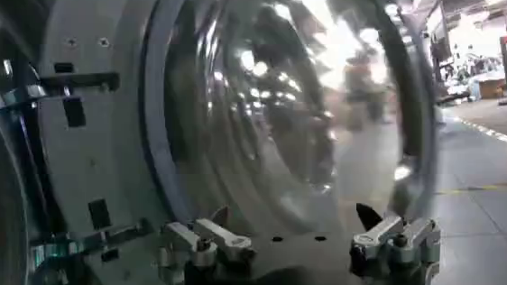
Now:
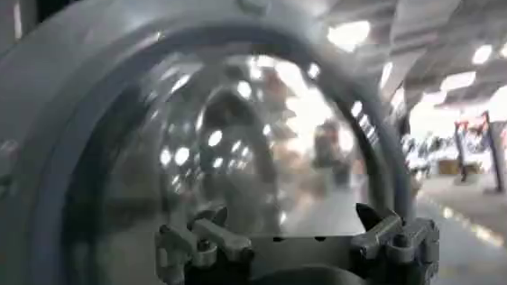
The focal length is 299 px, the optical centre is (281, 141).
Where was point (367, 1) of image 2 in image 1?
out of view
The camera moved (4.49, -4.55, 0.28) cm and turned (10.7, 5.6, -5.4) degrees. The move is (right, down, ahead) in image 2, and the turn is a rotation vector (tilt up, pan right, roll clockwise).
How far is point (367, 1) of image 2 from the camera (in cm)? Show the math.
In image 1: out of view, so can't triangulate
Depth ≈ 541.0 cm
